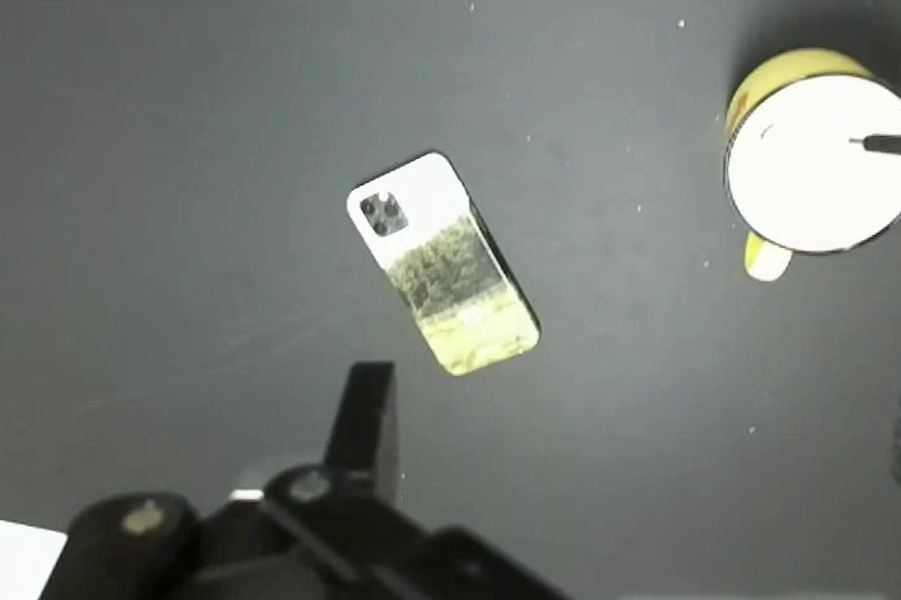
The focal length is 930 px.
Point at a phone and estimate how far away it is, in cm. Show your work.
Position in the image: (413, 215)
Edges: (391, 171), (494, 362)
Apparent size = sqrt((494 - 391)**2 + (362 - 171)**2) = 217 px
Actual size ~ 15.0 cm
Depth = focal length * actual size / apparent size = 930 * 15.0 / 217 = 64.3 cm
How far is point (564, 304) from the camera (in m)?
0.629
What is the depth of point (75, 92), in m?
0.629
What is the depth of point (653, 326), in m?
0.624
